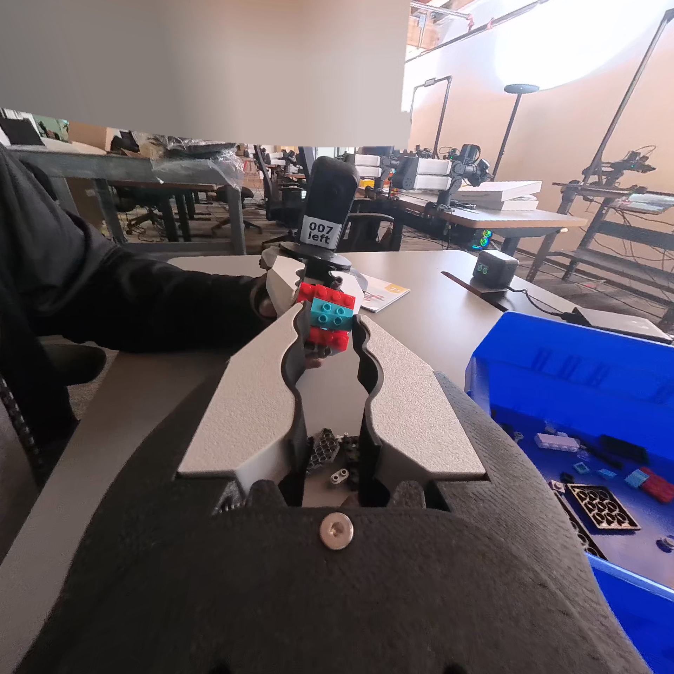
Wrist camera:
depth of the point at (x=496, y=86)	13 feet.
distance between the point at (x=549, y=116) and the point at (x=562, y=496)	16 feet.
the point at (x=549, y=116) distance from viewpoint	11 feet.
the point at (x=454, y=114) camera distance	15 feet.
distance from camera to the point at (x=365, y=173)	6 feet.
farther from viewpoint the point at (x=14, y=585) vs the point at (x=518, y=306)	The point at (x=518, y=306).
